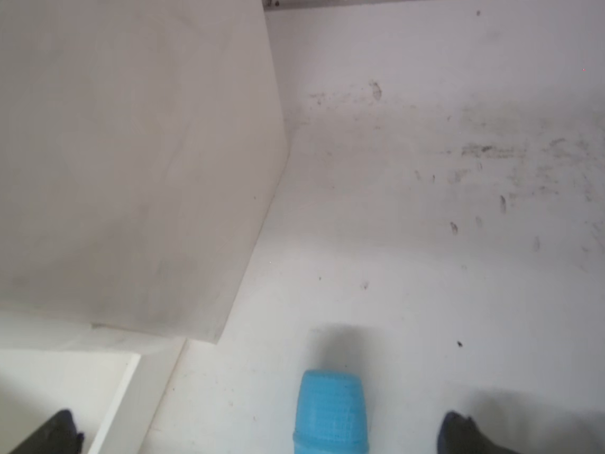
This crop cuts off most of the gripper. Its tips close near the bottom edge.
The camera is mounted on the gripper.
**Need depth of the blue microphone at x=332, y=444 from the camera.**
0.200 m.

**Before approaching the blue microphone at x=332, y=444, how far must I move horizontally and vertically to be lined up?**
Right by 0.043 m, then down by 0.102 m.

